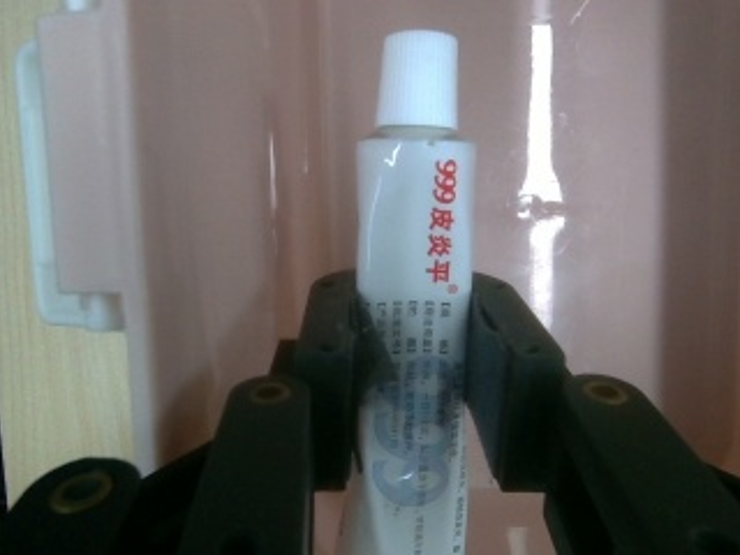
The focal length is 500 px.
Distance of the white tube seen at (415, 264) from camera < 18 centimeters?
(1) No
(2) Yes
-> 2
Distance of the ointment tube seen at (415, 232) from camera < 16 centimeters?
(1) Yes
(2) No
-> 1
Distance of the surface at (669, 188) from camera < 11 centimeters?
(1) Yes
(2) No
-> 2
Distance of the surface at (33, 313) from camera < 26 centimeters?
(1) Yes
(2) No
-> 1
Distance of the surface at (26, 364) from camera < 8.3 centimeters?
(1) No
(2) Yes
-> 1
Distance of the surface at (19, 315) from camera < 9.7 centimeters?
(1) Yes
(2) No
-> 2
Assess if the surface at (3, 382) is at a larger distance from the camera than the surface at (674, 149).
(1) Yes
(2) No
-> 1
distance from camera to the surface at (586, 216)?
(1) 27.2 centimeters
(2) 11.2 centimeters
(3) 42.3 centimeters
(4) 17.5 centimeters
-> 4
